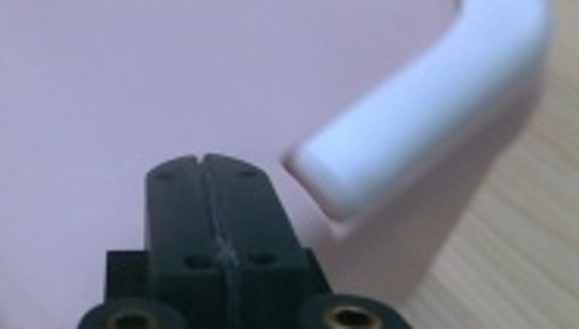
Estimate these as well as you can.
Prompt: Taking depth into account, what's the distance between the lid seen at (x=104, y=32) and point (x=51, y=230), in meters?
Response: It's about 0.058 meters.

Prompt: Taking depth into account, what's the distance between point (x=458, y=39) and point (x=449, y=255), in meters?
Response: It's about 0.161 meters.

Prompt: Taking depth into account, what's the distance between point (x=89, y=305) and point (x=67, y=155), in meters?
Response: It's about 0.042 meters.

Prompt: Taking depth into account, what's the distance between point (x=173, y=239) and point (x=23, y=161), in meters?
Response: It's about 0.077 meters.

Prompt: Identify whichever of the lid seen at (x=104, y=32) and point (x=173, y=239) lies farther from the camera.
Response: The lid seen at (x=104, y=32) is more distant.

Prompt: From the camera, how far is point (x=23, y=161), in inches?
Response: It's 5.8 inches away.

